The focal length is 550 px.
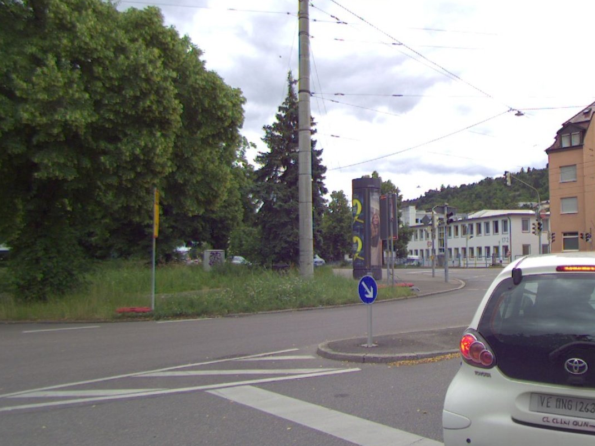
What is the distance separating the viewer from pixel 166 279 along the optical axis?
96.1ft

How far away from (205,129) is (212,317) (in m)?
7.74

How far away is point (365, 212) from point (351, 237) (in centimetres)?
140

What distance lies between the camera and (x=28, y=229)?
1814cm

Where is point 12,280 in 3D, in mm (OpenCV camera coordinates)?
(-8236, 1642, 17787)

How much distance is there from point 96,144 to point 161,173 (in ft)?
11.3

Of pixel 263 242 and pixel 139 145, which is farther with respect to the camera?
pixel 263 242

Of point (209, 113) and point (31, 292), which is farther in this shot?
point (209, 113)

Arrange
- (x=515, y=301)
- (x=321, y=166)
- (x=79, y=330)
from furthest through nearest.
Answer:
(x=321, y=166) > (x=79, y=330) > (x=515, y=301)

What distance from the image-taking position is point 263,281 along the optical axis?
19.7 metres

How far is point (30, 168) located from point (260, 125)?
17.1 m

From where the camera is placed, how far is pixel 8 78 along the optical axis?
16.9 m

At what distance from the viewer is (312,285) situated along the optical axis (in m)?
18.9

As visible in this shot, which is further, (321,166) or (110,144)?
(321,166)

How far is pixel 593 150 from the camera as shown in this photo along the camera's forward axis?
50045 millimetres

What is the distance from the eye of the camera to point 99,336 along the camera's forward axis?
35.3 feet

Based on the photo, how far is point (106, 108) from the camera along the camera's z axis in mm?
16446

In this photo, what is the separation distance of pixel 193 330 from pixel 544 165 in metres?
51.6

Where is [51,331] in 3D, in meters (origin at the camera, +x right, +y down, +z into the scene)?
(-4.90, 2.13, 12.10)

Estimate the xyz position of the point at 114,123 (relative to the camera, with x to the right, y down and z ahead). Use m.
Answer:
(-5.07, -2.72, 16.75)

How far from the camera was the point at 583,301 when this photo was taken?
374 centimetres

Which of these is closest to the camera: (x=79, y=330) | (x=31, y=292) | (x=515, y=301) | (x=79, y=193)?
(x=515, y=301)

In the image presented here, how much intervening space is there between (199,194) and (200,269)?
11.5 metres
